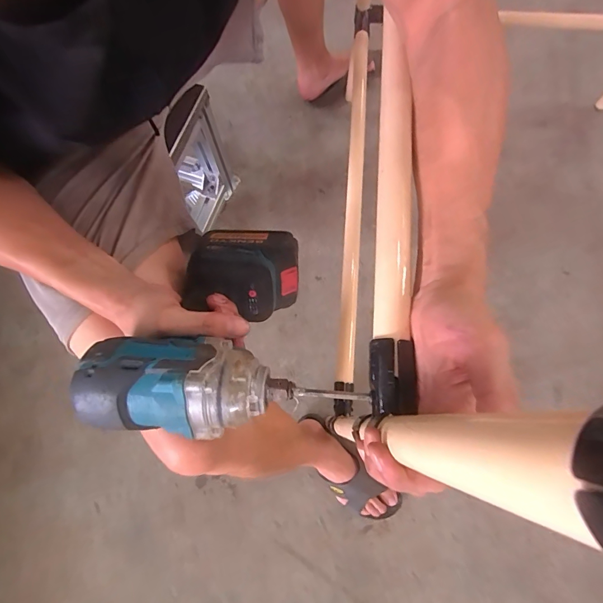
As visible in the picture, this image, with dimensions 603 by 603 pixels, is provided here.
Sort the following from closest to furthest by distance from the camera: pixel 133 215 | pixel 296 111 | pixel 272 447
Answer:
1. pixel 133 215
2. pixel 272 447
3. pixel 296 111

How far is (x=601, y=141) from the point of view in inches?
37.63

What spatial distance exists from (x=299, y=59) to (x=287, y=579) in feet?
3.531

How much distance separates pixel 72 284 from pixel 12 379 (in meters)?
0.698

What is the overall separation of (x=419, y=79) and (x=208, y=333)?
26.6 centimetres

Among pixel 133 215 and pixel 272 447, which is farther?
pixel 272 447

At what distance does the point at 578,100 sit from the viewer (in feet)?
3.320

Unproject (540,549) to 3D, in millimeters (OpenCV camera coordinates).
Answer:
(425, 442, 691)

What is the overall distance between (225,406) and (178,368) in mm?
40

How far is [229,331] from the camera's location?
0.308 m

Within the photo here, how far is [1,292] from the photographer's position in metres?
0.890

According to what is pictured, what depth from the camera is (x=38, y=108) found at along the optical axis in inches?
10.58

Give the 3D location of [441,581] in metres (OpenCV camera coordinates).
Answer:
(0.256, 0.511, 0.708)

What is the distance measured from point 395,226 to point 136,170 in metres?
0.316

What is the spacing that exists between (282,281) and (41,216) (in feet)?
0.761

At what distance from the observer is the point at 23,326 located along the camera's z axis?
2.918ft

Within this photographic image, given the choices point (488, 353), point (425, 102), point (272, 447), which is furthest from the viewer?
point (272, 447)

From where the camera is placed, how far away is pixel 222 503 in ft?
2.531

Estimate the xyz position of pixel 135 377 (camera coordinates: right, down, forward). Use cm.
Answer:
(-11.1, 5.1, 25.8)

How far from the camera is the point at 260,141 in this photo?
3.274ft

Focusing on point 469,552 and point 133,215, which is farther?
point 469,552

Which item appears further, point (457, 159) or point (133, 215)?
point (133, 215)

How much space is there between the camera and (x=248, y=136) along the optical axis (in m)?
1.004
